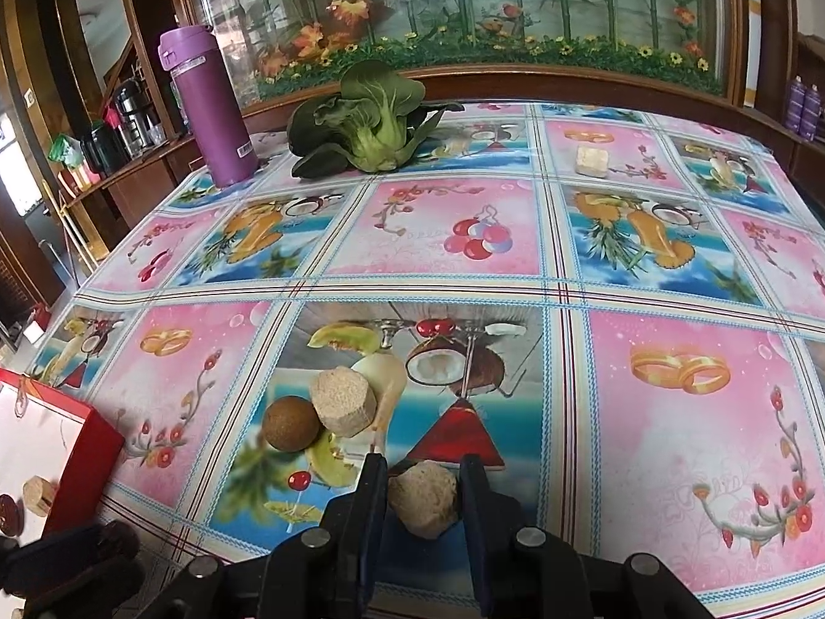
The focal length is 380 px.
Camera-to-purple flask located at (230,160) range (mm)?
354
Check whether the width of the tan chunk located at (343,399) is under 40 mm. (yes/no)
Yes
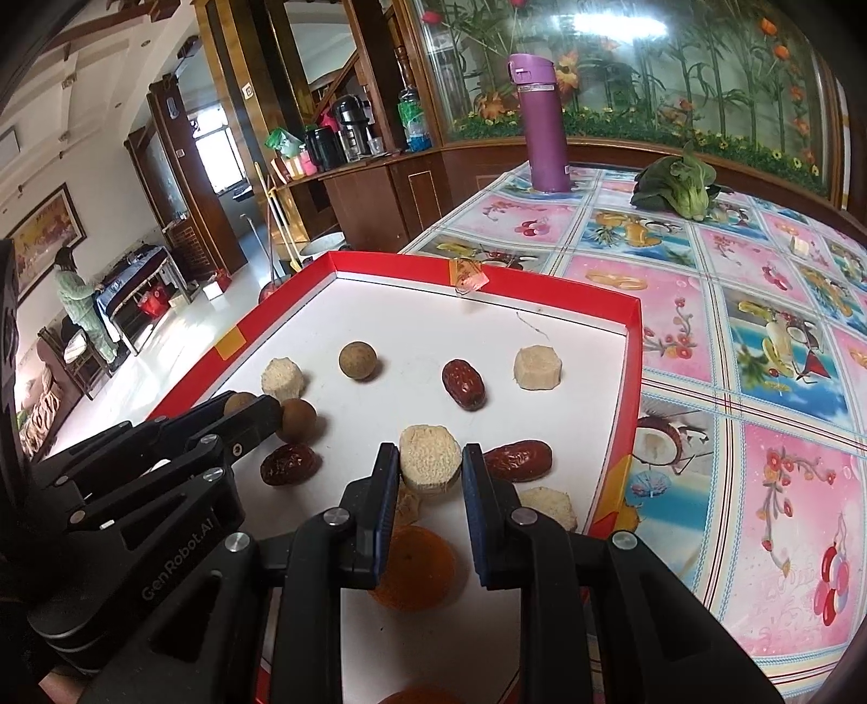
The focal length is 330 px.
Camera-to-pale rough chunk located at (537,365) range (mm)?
165
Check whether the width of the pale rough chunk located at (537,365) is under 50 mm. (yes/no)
Yes
